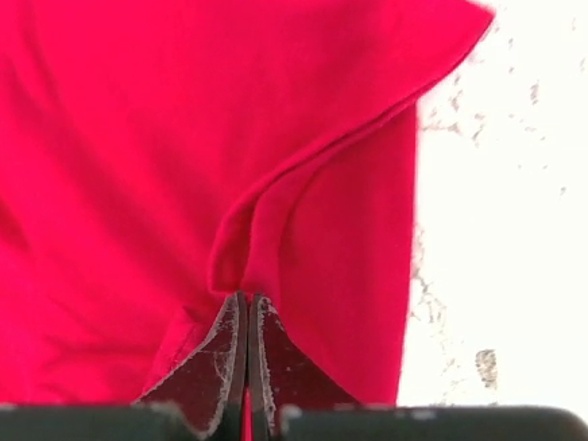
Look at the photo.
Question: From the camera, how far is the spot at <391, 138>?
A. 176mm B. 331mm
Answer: A. 176mm

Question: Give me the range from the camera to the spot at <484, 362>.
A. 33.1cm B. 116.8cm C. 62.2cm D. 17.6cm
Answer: D. 17.6cm

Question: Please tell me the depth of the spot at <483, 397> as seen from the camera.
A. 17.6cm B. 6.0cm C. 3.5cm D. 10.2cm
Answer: A. 17.6cm

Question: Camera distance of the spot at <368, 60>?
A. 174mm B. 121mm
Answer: A. 174mm

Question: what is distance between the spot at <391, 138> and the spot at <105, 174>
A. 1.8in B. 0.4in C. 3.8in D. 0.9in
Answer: C. 3.8in

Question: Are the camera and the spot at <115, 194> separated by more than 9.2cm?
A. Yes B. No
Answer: A. Yes

